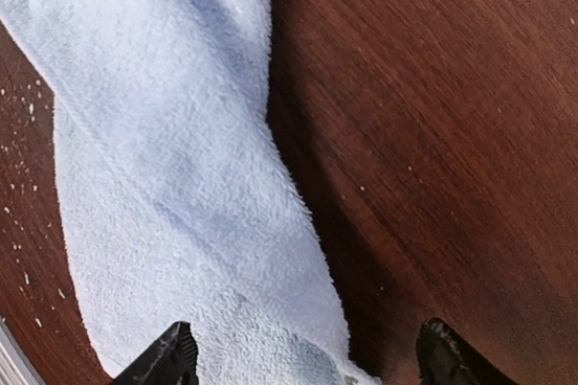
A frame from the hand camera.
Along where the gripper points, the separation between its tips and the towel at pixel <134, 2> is 5.2 cm.
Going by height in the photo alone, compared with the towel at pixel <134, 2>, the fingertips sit lower.
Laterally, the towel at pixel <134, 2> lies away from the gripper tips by 5.8 cm to the left.
